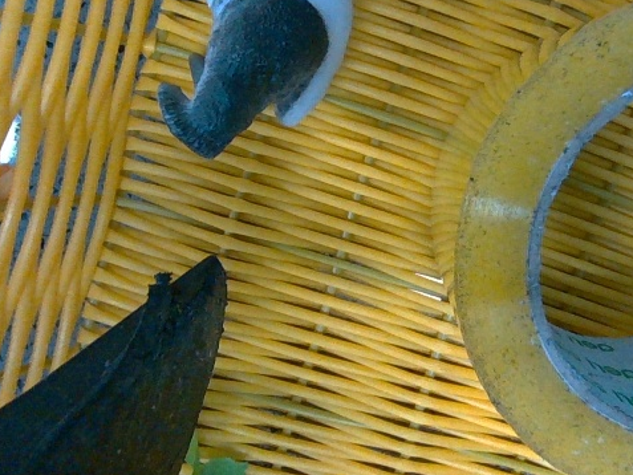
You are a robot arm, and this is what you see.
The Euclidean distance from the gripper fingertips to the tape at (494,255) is 1.0cm.
